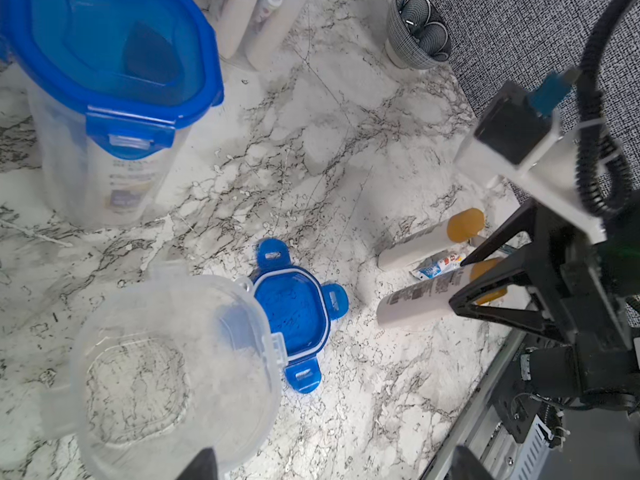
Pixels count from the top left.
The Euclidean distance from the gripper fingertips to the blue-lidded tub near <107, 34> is 18 centimeters.
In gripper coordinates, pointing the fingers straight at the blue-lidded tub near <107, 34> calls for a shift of 9 centimeters to the left and 10 centimeters up.
